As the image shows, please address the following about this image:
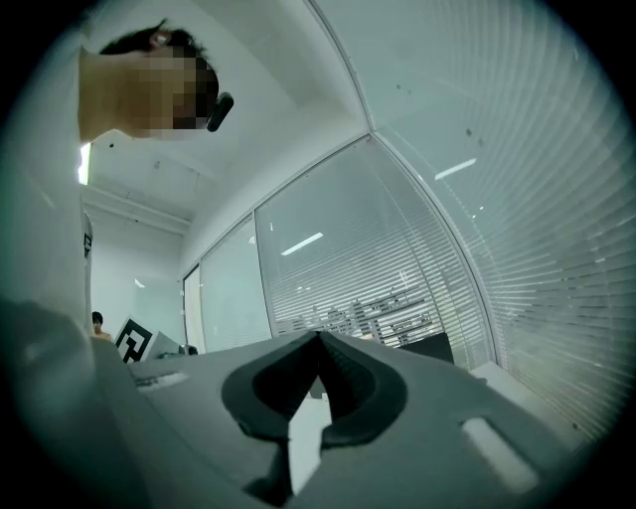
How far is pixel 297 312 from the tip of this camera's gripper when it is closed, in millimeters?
860

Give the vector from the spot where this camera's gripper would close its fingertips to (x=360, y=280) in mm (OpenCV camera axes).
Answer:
(230, 89, 665)

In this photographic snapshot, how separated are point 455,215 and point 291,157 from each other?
1320mm

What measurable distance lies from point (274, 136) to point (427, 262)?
74.71 inches

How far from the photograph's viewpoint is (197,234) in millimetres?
1855

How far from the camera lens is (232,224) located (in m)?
1.415

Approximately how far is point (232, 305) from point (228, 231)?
2.466ft

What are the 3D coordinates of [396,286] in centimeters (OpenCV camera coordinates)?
(38.4, 16.2, 68.4)

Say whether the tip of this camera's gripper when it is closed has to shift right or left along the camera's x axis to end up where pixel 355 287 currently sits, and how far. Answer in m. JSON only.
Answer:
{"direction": "right", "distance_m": 0.205}

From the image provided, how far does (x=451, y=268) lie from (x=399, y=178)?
0.578 meters

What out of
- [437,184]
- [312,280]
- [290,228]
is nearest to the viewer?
[437,184]

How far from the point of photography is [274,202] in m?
1.210

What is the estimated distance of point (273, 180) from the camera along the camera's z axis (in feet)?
4.140

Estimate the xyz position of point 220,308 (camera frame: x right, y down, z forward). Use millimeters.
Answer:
(-973, 544, 1295)

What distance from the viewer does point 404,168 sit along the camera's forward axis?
0.744 metres

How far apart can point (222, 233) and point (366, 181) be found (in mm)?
1500

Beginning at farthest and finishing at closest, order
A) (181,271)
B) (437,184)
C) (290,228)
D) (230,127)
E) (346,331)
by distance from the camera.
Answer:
(181,271), (230,127), (290,228), (346,331), (437,184)

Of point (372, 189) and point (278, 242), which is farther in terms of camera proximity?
point (278, 242)

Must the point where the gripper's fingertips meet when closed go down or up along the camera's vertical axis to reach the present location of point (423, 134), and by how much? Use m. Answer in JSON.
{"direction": "up", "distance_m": 0.523}

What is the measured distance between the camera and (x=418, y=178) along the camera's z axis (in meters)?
0.670

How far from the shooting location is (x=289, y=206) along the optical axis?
43.93 inches

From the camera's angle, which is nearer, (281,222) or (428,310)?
(428,310)

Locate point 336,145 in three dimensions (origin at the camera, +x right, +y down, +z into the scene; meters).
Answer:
(0.145, -0.853, 1.029)

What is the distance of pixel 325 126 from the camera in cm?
114.4

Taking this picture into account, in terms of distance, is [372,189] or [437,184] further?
[372,189]

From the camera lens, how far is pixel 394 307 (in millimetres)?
666

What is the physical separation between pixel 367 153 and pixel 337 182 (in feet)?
1.009
